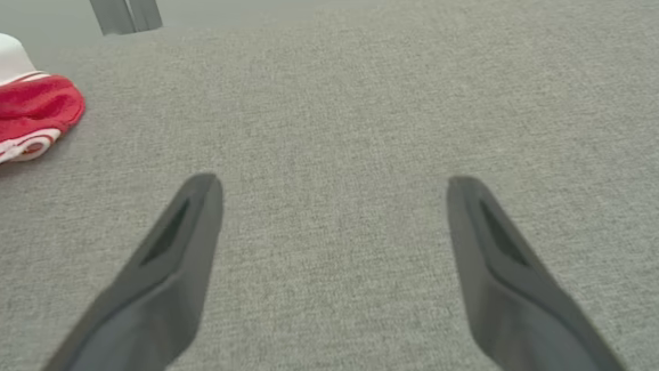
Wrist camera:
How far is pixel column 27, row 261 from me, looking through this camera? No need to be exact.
21 centimeters
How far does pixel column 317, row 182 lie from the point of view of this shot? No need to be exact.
23 centimeters
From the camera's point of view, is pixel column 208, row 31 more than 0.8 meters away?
no
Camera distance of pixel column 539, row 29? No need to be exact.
32 centimeters
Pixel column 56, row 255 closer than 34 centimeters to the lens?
yes
